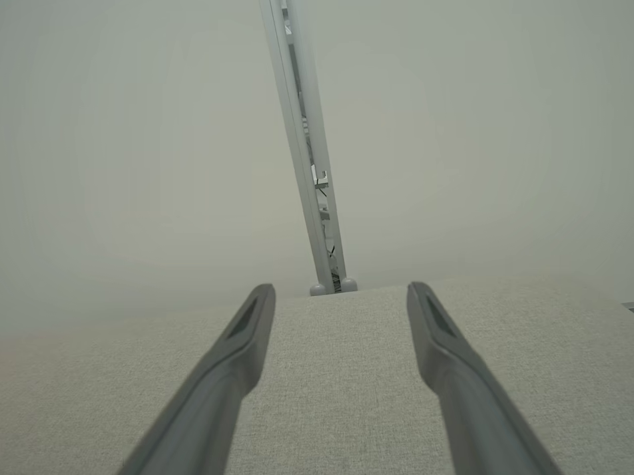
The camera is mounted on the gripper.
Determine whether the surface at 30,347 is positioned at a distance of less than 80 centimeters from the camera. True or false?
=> true
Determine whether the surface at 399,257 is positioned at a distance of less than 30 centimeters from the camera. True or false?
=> false
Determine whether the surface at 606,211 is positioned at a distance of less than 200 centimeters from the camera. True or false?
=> true
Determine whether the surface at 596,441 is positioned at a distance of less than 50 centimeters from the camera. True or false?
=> true
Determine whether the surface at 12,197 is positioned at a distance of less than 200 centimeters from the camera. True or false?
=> true
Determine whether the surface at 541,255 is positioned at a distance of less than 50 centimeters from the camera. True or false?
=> false
